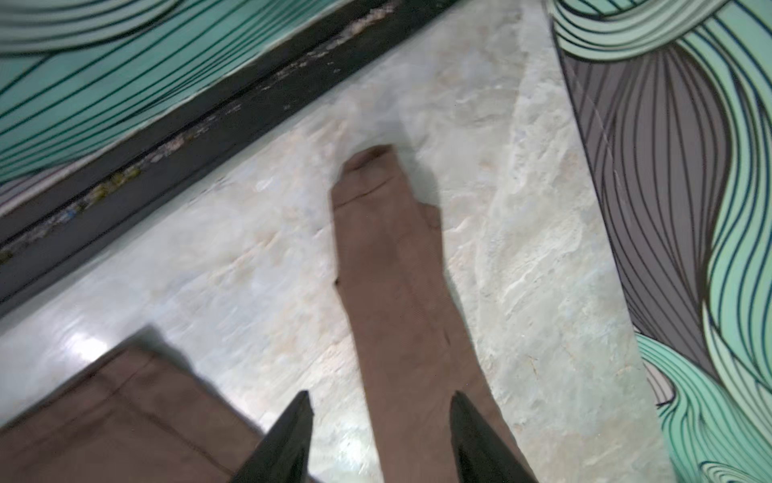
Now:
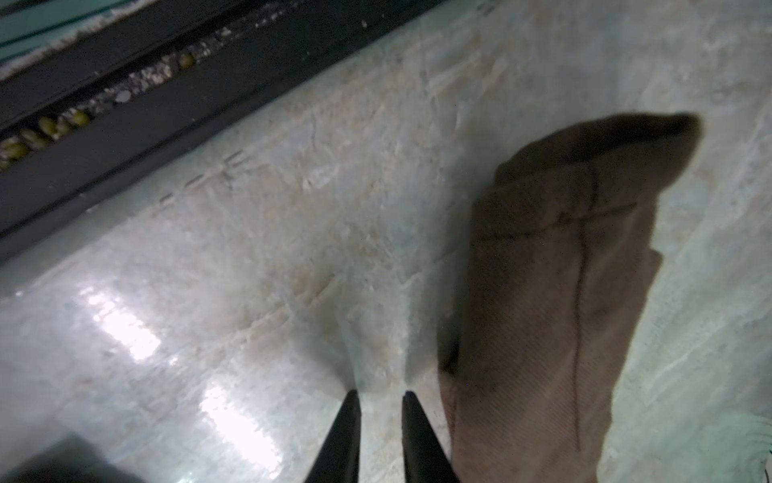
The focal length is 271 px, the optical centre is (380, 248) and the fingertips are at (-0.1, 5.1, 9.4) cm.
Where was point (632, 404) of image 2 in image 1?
[494, 314]
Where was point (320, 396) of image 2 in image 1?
[276, 302]
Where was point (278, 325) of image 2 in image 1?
[249, 260]
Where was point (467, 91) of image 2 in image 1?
[330, 138]
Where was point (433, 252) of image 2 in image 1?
[328, 217]
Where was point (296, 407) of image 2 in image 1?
[263, 307]
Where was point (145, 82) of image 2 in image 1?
[166, 150]
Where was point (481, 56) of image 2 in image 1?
[333, 122]
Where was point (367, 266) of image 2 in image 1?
[293, 227]
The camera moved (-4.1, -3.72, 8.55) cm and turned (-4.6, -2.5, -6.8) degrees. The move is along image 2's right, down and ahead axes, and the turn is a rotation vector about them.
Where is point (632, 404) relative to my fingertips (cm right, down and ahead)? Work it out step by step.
Same point in image 1: (494, 314)
Lens distortion: small
With the camera's turn undone = (494, 314) rotated by (4.6, 2.5, 6.8) degrees = (499, 306)
Disparity in x = 499 - 632 = -133 px
Pixels from centre = 499 - 380 = 119 px
Depth = (focal length × move right - pixels from centre × move ahead) / disparity = (271 × (-4.1) - 119 × 8.55) / (-133) = (-1111.1 - 1017.45) / (-133) = -2128.55 / (-133) = 16.0 cm
Right of the camera ≈ 15.0 cm
Down from the camera ≈ 8.6 cm
Offset = (right, down, depth) - fingertips = (15.0, 8.6, 16.0) - (-0.1, 5.1, 9.4) = (15.1, 3.5, 6.6) cm
Between the fingers? no
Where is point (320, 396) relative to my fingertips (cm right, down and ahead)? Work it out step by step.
Same point in image 1: (276, 302)
Lens distortion: small
With the camera's turn undone = (276, 302) rotated by (4.6, 2.5, 6.8) degrees = (286, 267)
Disparity in y = 267 - 396 = -129 px
Pixels from centre = 267 - 248 = 19 px
Depth = (focal length × move down - pixels from centre × move ahead) / disparity = (271 × (-3.72) - 19 × 8.55) / (-129) = (-1008.12 - 162.45) / (-129) = -1170.57 / (-129) = 9.1 cm
Right of the camera ≈ -2.0 cm
Down from the camera ≈ 4.6 cm
Offset = (right, down, depth) - fingertips = (-2.0, 4.6, 9.1) - (-0.1, 5.1, 9.4) = (-1.9, -0.5, -0.3) cm
Between the fingers? yes
